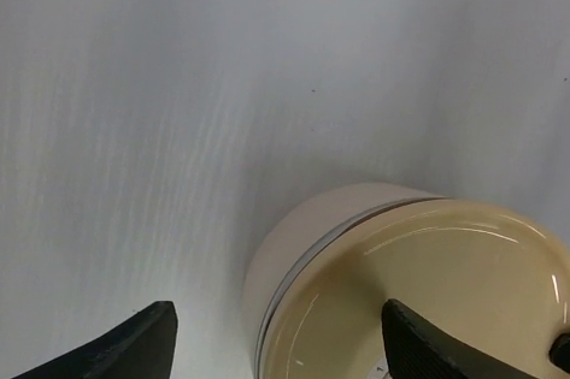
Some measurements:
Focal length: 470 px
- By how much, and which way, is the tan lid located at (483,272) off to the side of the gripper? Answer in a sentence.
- Laterally, the tan lid located at (483,272) lies away from the gripper tips by 2.6 in to the right.
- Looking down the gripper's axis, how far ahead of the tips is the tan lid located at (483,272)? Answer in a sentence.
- Along the gripper's pointing direction, the tan lid located at (483,272) lies ahead of the fingertips by 0.4 in.
